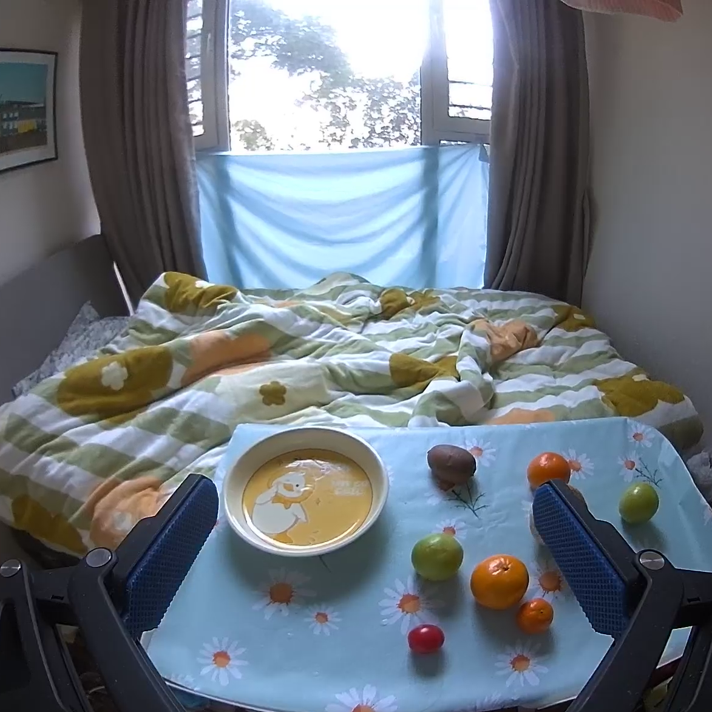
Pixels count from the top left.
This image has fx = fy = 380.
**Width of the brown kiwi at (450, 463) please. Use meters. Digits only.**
0.066

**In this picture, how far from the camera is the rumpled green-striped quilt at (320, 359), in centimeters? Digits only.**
100.0

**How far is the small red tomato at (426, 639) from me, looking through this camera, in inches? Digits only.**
10.5

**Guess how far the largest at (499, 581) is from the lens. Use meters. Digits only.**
0.292

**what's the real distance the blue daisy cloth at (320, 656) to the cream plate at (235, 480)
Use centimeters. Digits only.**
23.8

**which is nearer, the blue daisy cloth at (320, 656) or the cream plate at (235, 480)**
blue daisy cloth

